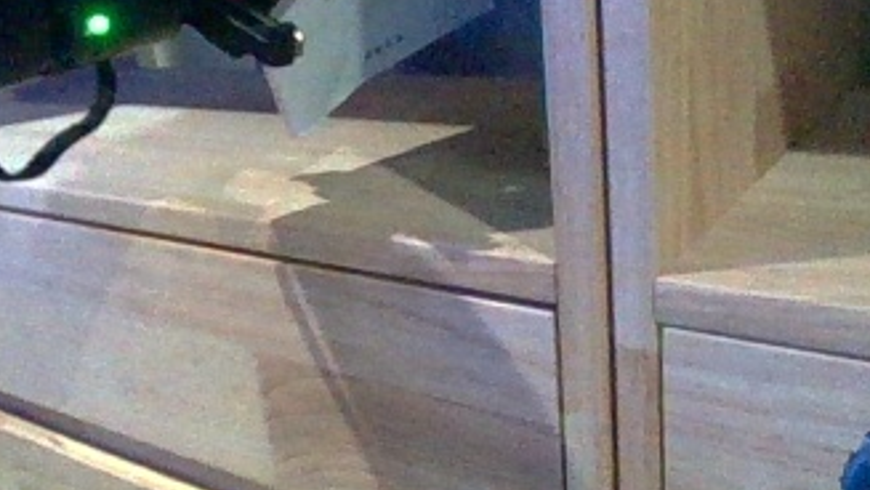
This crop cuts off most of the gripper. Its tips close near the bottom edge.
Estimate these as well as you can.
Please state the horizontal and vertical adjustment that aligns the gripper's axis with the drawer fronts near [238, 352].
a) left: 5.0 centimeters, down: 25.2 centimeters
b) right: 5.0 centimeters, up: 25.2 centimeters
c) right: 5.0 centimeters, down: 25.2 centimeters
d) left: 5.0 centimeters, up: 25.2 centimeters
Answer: a)
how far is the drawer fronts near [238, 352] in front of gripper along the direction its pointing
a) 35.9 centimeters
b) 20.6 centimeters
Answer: a)
